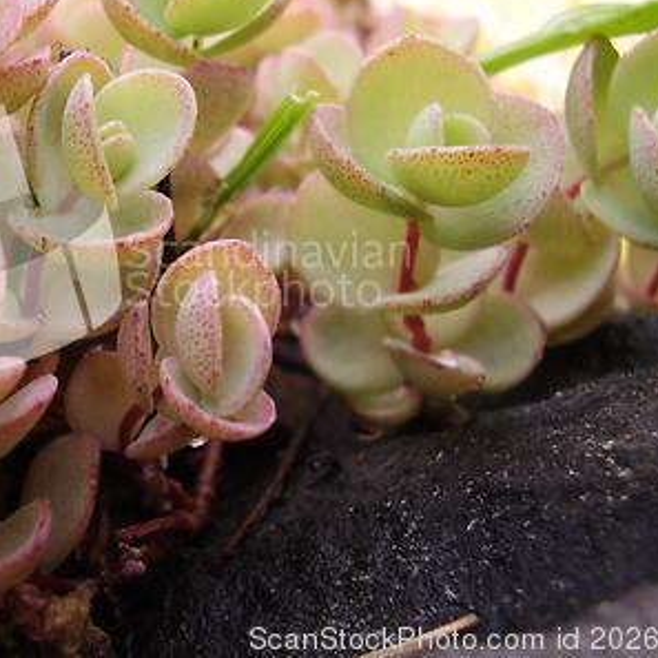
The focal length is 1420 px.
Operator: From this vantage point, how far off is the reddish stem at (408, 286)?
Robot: 130 millimeters.
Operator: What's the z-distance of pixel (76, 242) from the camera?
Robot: 110 millimeters.
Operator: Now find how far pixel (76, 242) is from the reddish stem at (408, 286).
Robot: 36 millimeters.
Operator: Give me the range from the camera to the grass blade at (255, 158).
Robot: 127 millimeters.
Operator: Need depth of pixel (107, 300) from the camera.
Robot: 117 millimeters.
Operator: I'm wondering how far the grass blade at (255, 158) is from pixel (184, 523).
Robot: 34 millimeters.
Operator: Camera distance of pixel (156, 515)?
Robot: 130 millimeters.
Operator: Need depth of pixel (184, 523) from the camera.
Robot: 130 millimeters.
